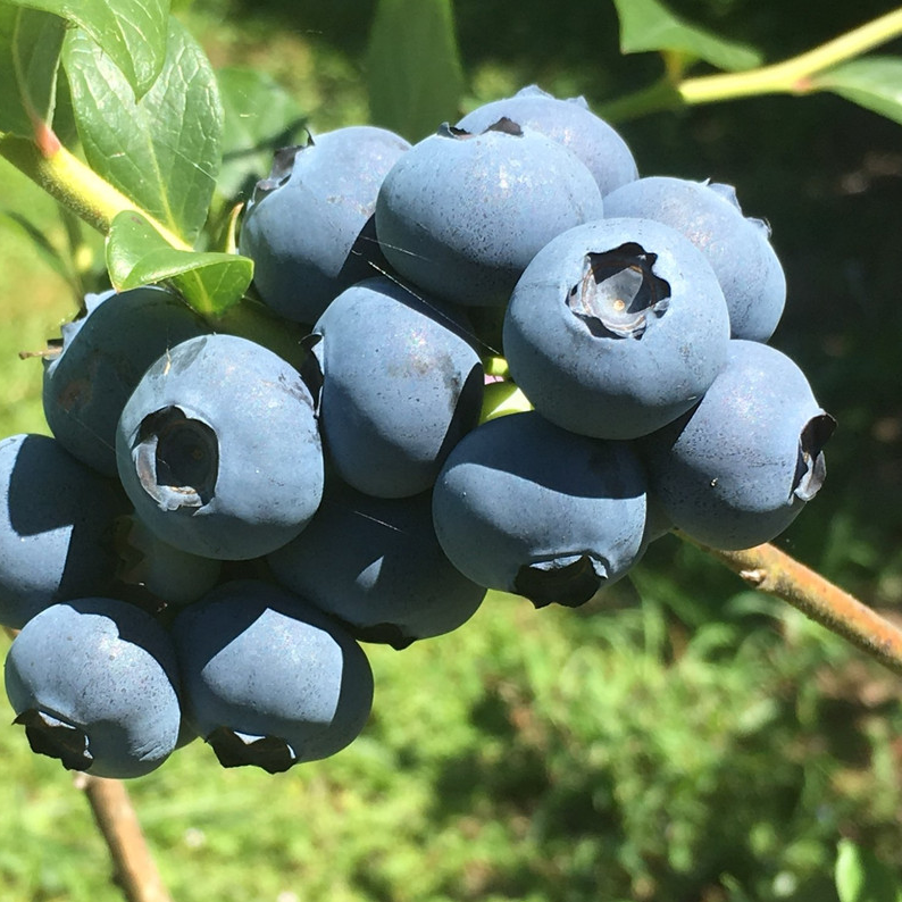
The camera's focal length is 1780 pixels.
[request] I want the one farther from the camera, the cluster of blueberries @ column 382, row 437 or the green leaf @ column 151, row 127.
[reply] The green leaf.
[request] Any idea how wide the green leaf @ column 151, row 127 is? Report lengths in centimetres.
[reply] Approximately 1.2 cm.
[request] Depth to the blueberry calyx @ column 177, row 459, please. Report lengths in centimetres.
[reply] Approximately 13.2 cm.
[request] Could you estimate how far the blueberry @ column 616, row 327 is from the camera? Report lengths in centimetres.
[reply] Approximately 12.5 cm.
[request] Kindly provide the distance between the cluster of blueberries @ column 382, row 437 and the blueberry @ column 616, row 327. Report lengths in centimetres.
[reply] Approximately 1.9 cm.
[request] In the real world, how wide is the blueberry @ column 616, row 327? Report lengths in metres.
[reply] Approximately 0.016 m.
